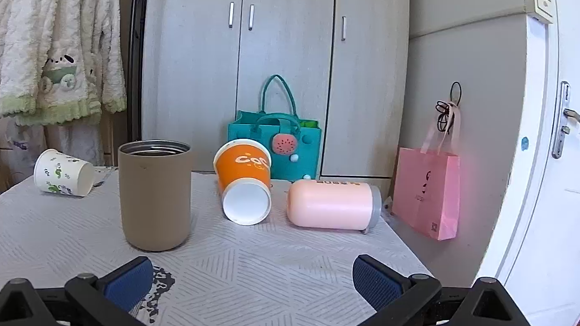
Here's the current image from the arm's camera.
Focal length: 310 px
If someone denied that the tan tumbler is nearer the camera than the orange cup, would they be wrong or right?
(1) wrong (2) right

(1) wrong

If an outpainting tool extended the scene outward past the teal handbag, away from the tan tumbler, which border would grow, right or left?
(1) left (2) right

(2) right

Sweeping a vertical line from the image's left edge toward its right, would it reach the orange cup before the tan tumbler?
(1) no (2) yes

(1) no

First claim: the teal handbag is not nearer the camera than the tan tumbler. Second claim: the tan tumbler is not nearer the camera than the teal handbag. Which is accurate, the second claim or the first claim?
(1) the second claim (2) the first claim

(2) the first claim

